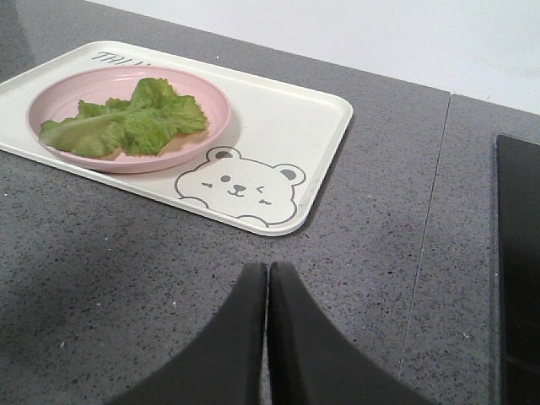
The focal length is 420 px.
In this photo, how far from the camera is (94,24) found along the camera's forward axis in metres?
0.70

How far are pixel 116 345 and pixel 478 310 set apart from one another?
0.26 meters

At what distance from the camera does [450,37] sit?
585 millimetres

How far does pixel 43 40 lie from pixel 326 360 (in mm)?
699

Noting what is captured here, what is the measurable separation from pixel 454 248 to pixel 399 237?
47 millimetres

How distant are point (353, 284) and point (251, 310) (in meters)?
0.25

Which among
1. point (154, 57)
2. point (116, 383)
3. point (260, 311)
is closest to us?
point (260, 311)

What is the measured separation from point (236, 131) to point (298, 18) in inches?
11.00

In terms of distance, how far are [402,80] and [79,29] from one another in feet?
1.68

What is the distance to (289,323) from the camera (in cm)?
8.4

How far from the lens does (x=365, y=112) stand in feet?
1.81

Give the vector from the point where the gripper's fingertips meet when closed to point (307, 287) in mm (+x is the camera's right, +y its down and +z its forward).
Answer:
(29, 46, 195)

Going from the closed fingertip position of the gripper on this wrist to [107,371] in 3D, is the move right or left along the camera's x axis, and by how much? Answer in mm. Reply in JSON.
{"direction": "left", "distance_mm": 96}

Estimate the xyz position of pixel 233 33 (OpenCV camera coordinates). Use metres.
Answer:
(-0.060, -0.259, 0.711)

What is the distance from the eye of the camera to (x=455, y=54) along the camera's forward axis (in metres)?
0.59

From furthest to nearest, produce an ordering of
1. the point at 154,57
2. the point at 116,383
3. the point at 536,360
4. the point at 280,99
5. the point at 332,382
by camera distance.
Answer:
1. the point at 154,57
2. the point at 280,99
3. the point at 536,360
4. the point at 116,383
5. the point at 332,382

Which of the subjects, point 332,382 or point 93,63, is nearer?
point 332,382

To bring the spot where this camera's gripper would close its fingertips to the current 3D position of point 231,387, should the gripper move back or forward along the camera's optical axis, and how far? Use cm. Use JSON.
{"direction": "back", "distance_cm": 5.9}

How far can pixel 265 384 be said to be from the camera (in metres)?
0.25

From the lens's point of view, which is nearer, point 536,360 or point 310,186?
point 536,360

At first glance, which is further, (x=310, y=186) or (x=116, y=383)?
(x=310, y=186)

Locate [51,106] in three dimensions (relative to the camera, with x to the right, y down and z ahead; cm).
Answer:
(-22.9, -8.4, 44.5)

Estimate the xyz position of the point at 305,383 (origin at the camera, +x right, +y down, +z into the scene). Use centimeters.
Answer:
(0.6, 3.0, 6.3)

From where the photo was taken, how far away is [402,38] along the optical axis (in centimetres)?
61.0

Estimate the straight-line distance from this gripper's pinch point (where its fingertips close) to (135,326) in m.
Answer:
0.19

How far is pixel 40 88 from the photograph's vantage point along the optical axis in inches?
19.96

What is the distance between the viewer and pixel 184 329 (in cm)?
27.8
